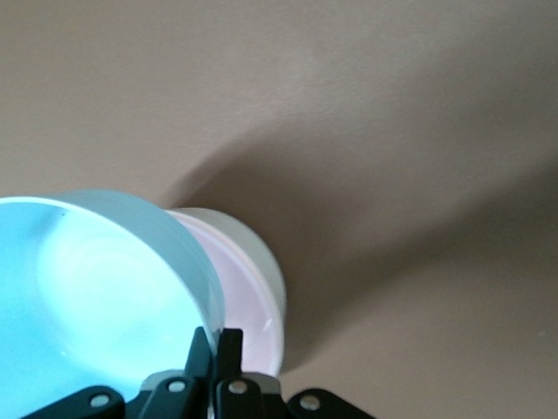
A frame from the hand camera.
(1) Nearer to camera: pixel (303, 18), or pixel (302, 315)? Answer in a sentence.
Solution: Pixel (303, 18) sits closer.
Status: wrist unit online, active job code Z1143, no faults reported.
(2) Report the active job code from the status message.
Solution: The active job code is Z1143.
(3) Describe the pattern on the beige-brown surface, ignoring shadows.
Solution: Plain, with no printed pattern
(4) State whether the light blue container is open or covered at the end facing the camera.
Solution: Open
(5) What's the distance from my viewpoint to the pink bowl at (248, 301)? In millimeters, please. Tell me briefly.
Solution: Maybe 224 millimeters.
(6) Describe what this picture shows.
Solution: A black gripper is at the bottom edge beside a bright light blue bowl or cup, with pale pinkish and white rounded items next to it on a plain beige-brown surface.
